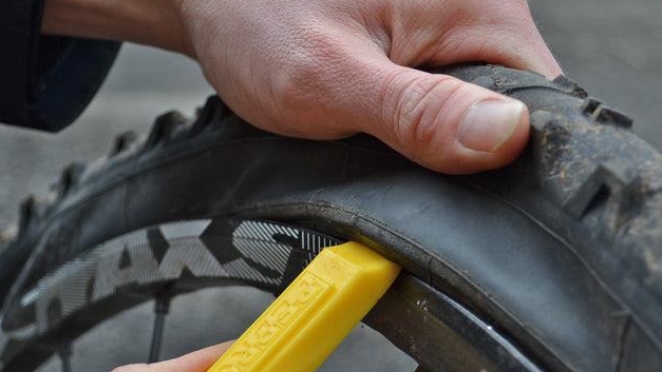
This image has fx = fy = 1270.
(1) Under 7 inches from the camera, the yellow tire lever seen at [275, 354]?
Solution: no
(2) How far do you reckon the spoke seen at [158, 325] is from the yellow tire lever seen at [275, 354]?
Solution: approx 5.8 inches
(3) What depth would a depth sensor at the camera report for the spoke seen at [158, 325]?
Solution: It's 17.1 inches away.
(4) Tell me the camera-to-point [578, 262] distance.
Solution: It's roughly 10.8 inches from the lens.
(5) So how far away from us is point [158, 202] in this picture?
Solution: It's roughly 16.2 inches from the lens.
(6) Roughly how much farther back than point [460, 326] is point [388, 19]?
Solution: Estimated 2.8 inches.
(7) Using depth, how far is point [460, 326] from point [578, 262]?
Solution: I'd say 1.3 inches.
